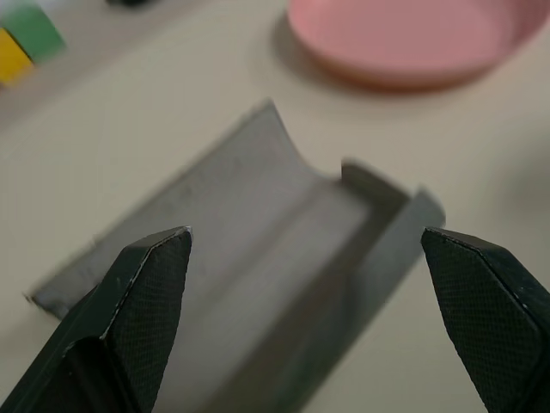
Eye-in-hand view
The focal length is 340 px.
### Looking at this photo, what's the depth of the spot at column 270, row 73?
~10.5 in

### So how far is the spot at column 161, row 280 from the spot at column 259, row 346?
~3.3 in

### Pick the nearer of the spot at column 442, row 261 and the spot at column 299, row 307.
The spot at column 442, row 261

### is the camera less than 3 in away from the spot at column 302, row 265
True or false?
False

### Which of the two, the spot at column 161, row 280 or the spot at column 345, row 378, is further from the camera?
The spot at column 345, row 378

